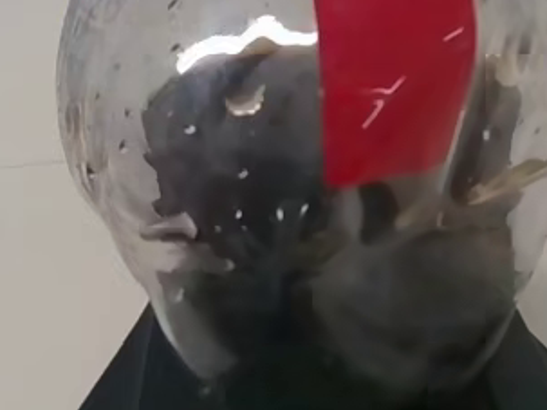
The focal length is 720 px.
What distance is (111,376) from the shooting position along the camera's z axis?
2.72 inches

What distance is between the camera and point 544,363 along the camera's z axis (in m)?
0.070

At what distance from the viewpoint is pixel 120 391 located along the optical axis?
0.067m

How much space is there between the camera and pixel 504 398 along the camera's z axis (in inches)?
2.59
